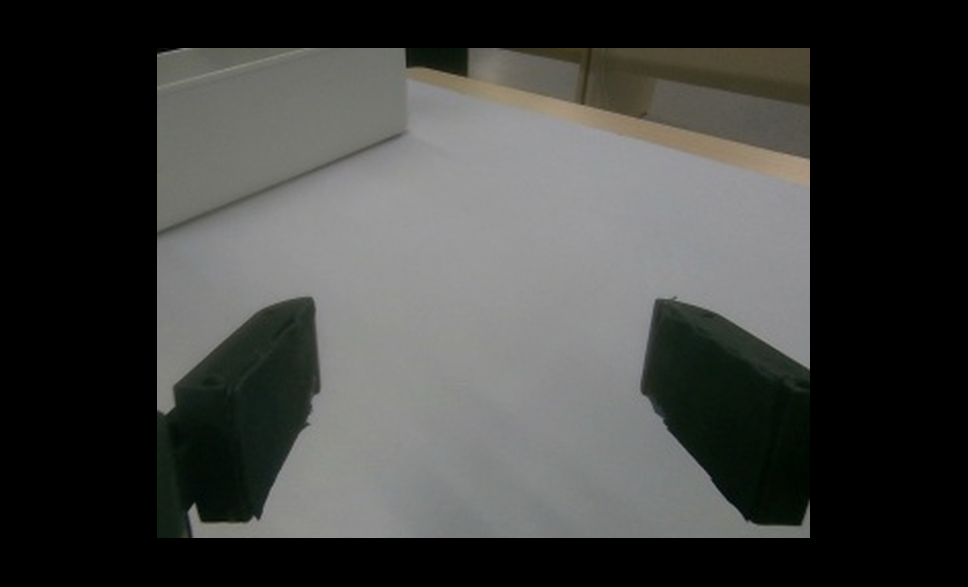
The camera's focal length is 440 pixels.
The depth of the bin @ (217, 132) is 0.297 meters.
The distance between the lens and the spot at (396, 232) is 0.305 meters.
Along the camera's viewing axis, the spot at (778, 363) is 0.076 meters out.
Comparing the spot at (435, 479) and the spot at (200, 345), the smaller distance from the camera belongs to the spot at (435, 479).
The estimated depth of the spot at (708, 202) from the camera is 0.330 meters.
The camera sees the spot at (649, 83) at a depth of 2.056 meters.
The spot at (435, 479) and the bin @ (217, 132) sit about 0.282 meters from each other.
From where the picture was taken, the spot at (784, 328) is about 0.240 meters away.
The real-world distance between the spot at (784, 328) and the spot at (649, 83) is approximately 2.135 meters.
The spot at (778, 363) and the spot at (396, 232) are 0.258 meters apart.
